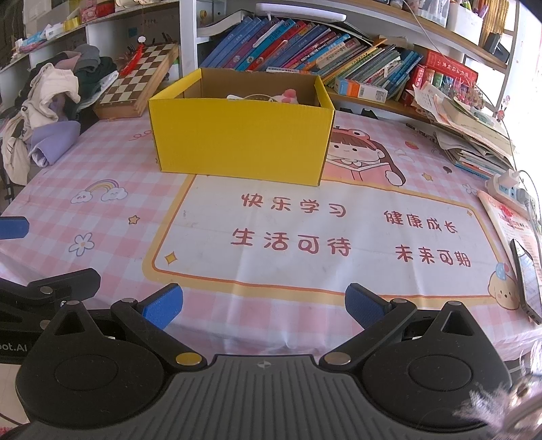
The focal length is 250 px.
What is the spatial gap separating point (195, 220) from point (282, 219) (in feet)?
0.340

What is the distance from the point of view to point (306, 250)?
273mm

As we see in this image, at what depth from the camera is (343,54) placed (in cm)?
56.4

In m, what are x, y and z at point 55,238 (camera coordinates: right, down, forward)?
(-0.280, 0.018, 0.259)

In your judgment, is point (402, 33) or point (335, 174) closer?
point (335, 174)

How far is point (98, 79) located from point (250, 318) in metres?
0.745

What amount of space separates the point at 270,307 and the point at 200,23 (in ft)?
2.618

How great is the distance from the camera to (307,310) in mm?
223

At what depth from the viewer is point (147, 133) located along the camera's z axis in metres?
0.459

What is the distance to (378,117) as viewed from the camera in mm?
617

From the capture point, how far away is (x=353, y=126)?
53.7cm

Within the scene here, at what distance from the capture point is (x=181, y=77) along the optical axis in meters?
0.666

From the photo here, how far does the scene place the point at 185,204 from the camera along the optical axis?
315 mm

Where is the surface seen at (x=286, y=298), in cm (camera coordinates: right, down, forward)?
(2.3, 6.9, 23.2)

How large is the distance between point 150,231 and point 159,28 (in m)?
0.912

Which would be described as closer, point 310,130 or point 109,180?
point 310,130

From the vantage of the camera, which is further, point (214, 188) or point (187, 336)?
point (214, 188)
